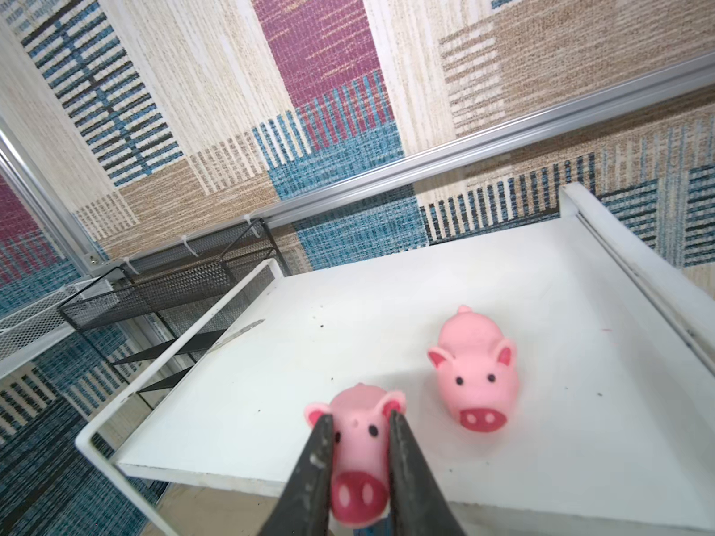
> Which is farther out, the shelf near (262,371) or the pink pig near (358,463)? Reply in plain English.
Of the shelf near (262,371) and the pink pig near (358,463), the one sitting further away is the shelf.
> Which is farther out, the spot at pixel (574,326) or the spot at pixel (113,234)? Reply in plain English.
Of the spot at pixel (574,326) and the spot at pixel (113,234), the one sitting further away is the spot at pixel (113,234).
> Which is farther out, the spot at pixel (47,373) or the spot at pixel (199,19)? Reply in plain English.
Of the spot at pixel (47,373) and the spot at pixel (199,19), the one sitting further away is the spot at pixel (47,373).
